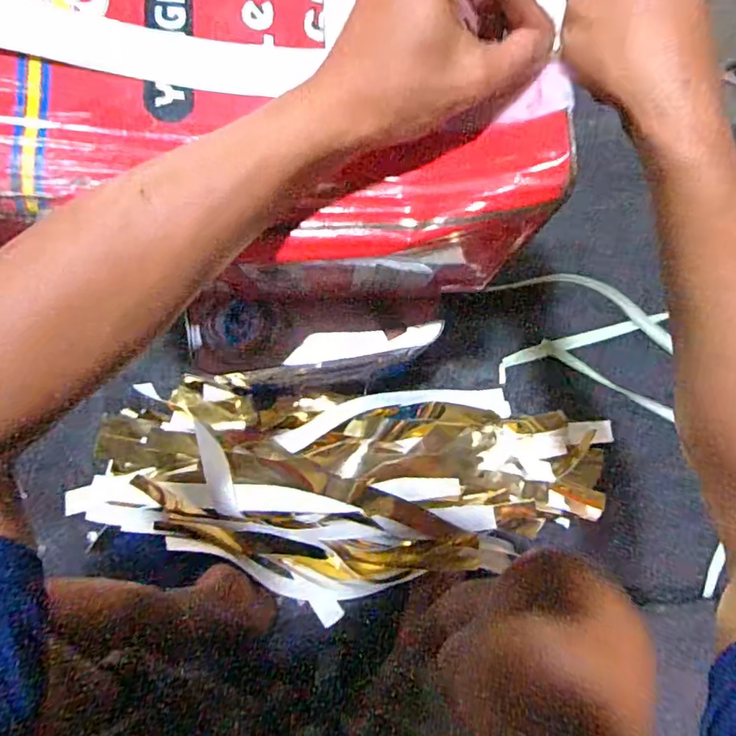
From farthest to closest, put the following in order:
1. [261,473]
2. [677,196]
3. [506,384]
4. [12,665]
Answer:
1. [506,384]
2. [261,473]
3. [12,665]
4. [677,196]

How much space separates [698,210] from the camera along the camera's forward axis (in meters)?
0.246

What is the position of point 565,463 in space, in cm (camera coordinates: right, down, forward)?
(26.4, 12.8, 70.5)

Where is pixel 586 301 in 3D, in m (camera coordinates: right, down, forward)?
(0.299, -0.090, 0.712)

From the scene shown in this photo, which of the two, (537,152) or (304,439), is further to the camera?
(304,439)

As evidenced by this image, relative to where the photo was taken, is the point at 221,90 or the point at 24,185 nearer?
the point at 24,185

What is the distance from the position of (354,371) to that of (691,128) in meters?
0.480

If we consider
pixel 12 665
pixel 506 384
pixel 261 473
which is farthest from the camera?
pixel 506 384

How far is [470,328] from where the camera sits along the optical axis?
2.329 feet

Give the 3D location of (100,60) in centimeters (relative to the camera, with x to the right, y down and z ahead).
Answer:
(-14.6, -16.9, 28.8)

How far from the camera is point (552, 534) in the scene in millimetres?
720

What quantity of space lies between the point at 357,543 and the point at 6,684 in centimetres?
39.8

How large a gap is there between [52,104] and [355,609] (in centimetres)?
63.4

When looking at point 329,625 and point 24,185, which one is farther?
point 329,625

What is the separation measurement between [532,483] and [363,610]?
273 millimetres

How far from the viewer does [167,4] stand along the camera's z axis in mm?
299

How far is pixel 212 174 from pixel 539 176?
0.169 meters

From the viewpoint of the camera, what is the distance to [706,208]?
244mm

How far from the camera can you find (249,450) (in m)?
0.656

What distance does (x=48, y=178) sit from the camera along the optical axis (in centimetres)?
27.1

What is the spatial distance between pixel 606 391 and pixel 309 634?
51.1cm

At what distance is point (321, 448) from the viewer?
2.180ft

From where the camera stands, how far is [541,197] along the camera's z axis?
281 mm
